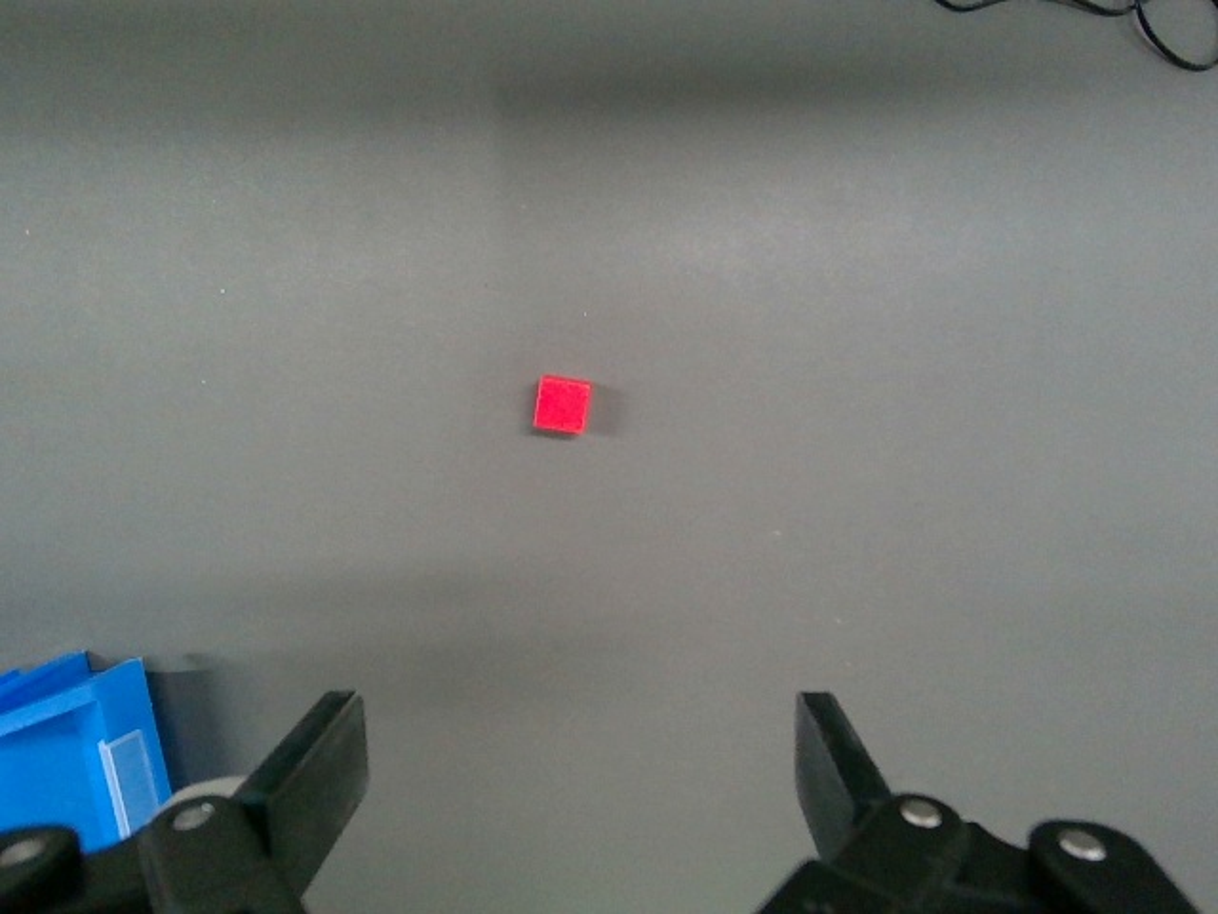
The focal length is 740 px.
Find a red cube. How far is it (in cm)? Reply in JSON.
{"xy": [564, 398], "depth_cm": 54.1}
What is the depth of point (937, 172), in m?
0.531
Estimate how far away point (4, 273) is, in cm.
54.3
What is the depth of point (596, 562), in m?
0.575
